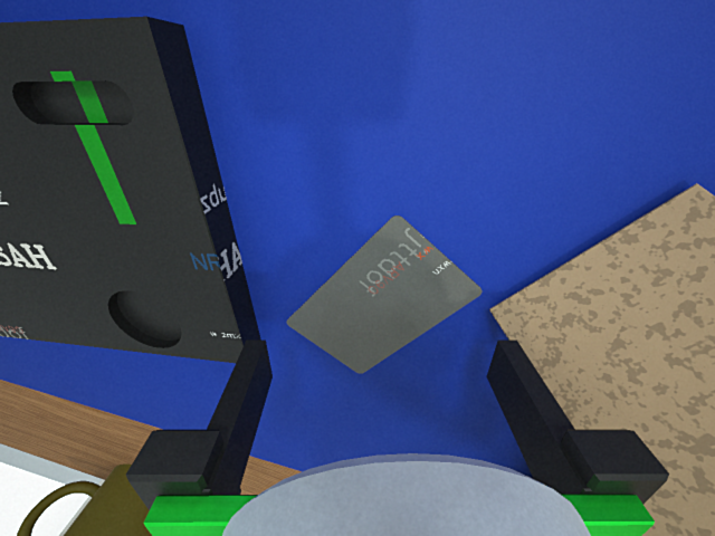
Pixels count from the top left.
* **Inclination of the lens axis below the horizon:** 57 degrees
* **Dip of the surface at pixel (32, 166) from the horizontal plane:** 0 degrees
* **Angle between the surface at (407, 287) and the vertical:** 90 degrees
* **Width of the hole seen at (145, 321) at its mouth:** 3.8 cm
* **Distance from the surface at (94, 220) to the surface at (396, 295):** 13.1 cm
